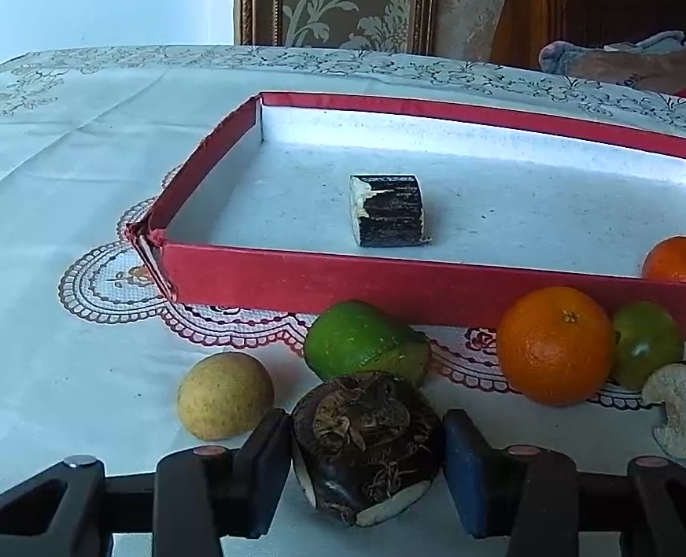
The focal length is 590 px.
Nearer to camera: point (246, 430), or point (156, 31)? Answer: point (246, 430)
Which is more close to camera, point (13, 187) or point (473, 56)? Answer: point (13, 187)
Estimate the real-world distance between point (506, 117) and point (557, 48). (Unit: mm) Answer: 895
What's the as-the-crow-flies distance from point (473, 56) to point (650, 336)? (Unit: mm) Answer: 1190
